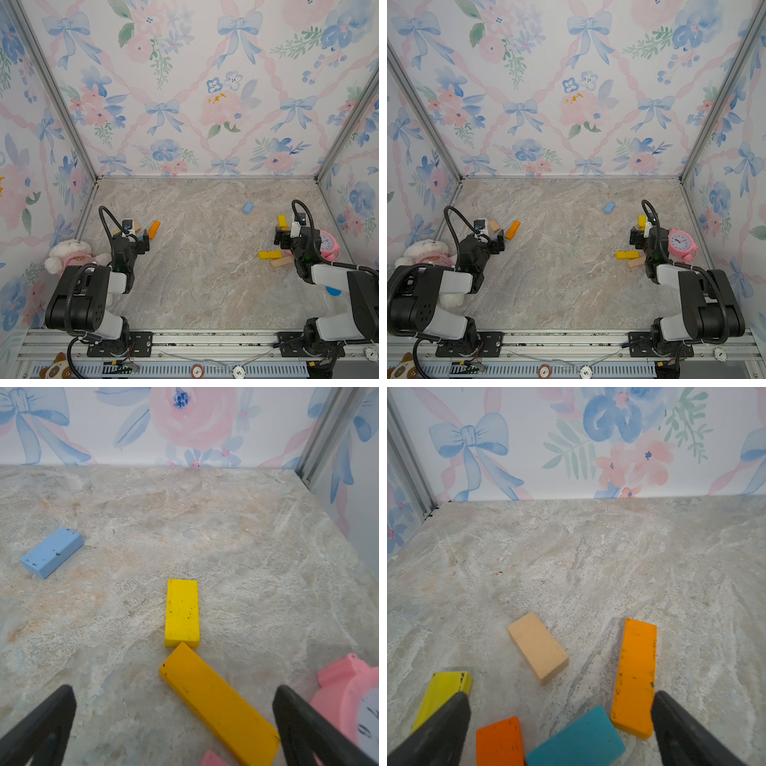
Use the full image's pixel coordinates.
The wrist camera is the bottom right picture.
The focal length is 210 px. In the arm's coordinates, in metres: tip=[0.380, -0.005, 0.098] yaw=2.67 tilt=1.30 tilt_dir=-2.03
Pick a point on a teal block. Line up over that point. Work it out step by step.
Teal block: at (576, 743)
Where the gripper would land: (568, 739)
Gap right in the image ~ 0.005 m
Gap up in the image ~ -0.002 m
Image right, in the arm's axes = (cos(yaw), sin(yaw)) = (cos(2.67), sin(2.67)) = (-0.891, 0.454)
Image up, in the arm's axes = (-sin(yaw), cos(yaw)) = (-0.454, -0.891)
Move = gap right * image right + gap up * image up = 0.005 * (-0.891, 0.454) + (-0.002) * (-0.454, -0.891) = (-0.004, 0.004) m
Target = tip + move = (0.380, -0.005) + (-0.004, 0.004) = (0.376, -0.001) m
Length of the move = sqrt((-0.004)**2 + 0.004**2) = 0.006 m
Already lined up (within 0.02 m)? 0.006 < 0.02, so yes
